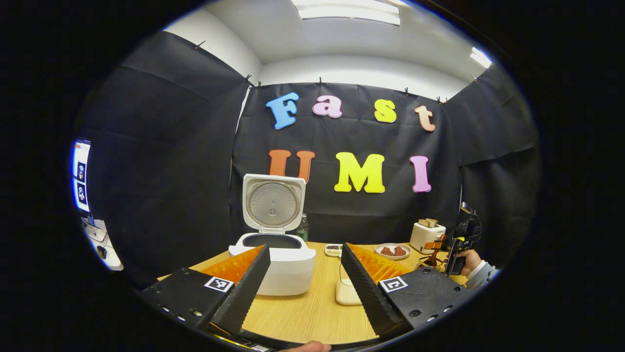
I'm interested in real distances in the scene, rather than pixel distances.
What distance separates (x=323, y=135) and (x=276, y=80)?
820 mm

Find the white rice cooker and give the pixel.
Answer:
[273,266]

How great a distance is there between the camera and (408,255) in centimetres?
53.8

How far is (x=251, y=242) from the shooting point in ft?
1.48

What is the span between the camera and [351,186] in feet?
3.07

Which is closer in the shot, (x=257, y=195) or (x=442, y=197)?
(x=257, y=195)

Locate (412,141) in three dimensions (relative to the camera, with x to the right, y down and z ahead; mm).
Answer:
(696, -287, 901)

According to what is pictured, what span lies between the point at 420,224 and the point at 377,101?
0.99m

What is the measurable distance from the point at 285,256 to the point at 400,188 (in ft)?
2.81

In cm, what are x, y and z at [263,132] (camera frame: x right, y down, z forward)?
(-34.8, -36.2, 102.4)

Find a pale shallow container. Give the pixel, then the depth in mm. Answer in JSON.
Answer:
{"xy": [347, 292], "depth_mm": 294}

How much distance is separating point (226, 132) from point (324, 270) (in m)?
1.05

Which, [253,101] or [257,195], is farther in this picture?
[253,101]

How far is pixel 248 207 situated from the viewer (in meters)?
0.52

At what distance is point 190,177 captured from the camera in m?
0.67

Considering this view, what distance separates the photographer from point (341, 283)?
1.108 feet

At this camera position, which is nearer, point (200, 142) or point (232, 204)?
point (200, 142)

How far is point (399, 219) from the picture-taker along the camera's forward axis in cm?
86.2

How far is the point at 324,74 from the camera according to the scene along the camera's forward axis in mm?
1087
